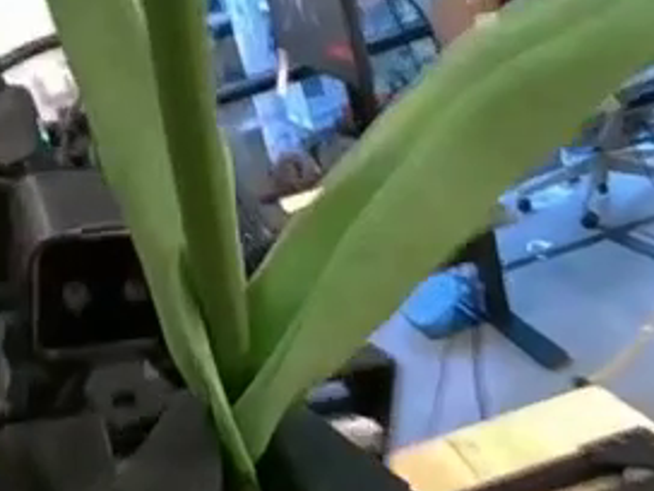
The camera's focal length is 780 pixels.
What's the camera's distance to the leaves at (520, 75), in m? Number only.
0.095
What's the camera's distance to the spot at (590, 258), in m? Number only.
3.137
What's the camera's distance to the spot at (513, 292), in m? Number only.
3.012
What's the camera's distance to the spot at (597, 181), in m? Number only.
3.614
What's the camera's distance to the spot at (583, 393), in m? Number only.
0.838
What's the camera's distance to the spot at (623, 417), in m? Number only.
0.786
